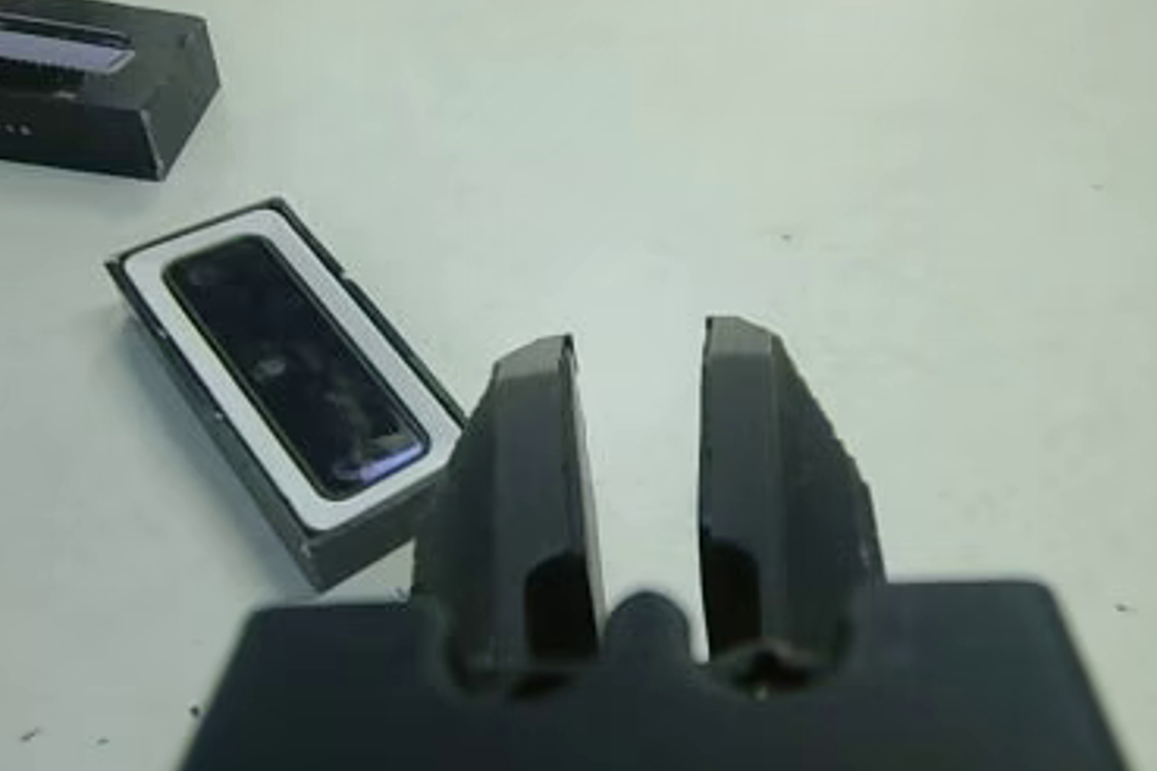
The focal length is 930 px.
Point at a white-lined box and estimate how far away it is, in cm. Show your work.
Pixel: (195, 377)
Endpoints: (214, 430), (384, 317)
Apparent size = √((384 − 214)² + (430 − 317)²) = 204 px
Physical size ≈ 5.0 cm
Depth = focal length × physical size ÷ apparent size = 930 × 5.0 ÷ 204 = 22.8 cm
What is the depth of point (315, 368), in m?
0.236
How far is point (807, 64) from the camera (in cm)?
39.7
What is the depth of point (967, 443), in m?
0.285
